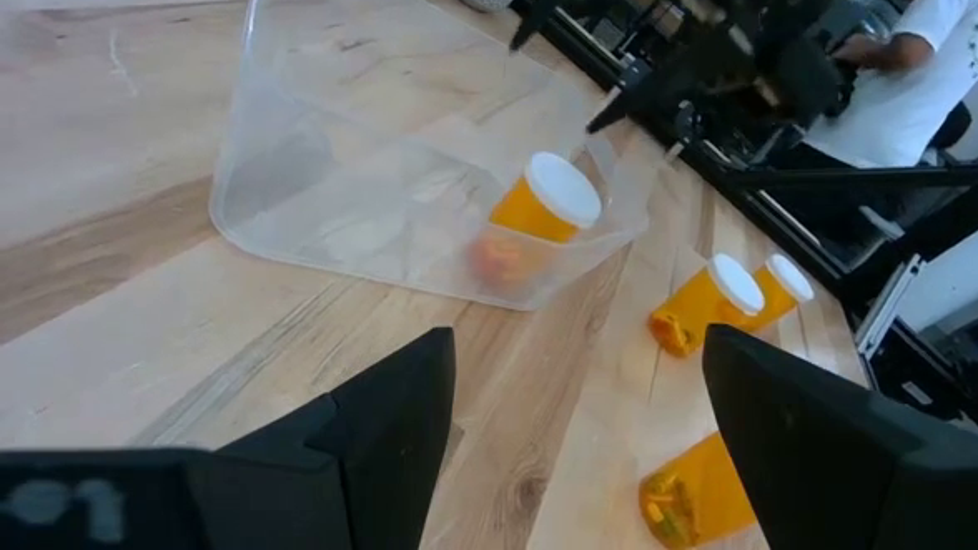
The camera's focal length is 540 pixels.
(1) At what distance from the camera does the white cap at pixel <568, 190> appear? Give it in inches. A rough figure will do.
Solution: 11
